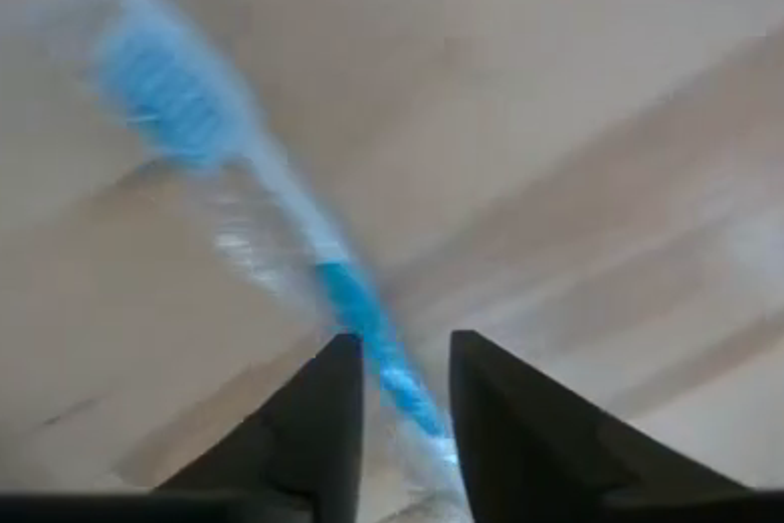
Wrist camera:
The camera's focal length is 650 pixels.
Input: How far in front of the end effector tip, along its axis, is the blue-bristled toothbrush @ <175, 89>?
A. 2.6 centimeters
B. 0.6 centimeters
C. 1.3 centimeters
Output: A
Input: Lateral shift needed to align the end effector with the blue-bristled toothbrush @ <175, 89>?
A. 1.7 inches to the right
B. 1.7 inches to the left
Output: B
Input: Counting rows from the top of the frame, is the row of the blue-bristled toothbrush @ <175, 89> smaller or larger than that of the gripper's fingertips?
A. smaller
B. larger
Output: A
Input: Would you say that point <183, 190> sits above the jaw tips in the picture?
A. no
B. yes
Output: B
